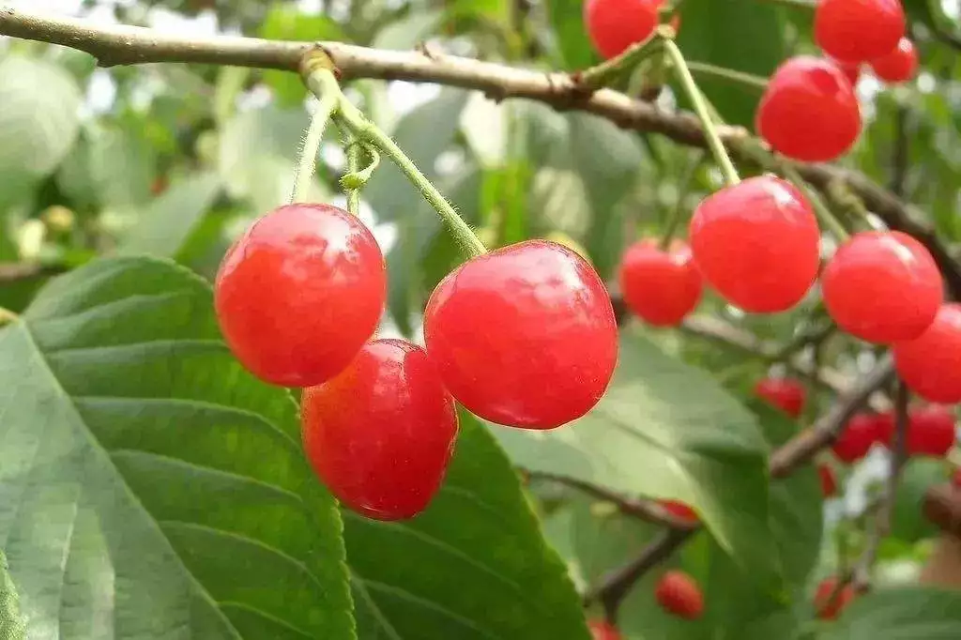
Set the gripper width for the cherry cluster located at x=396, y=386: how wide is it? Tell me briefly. Around 31 mm across.
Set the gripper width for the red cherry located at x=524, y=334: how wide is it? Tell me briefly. Around 16 mm across.
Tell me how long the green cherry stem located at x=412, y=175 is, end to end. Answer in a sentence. It measures roughly 17 mm.
